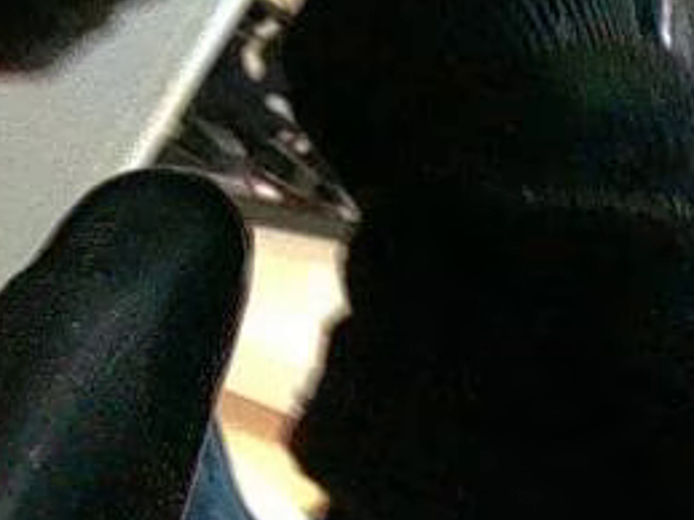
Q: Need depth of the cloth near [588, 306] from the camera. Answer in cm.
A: 8.4 cm
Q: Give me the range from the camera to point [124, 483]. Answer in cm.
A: 7.7 cm
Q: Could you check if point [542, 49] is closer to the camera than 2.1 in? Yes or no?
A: No
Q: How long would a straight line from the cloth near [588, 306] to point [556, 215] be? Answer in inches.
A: 0.3 in
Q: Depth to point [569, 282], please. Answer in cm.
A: 8.5 cm
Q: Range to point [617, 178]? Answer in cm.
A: 8.5 cm
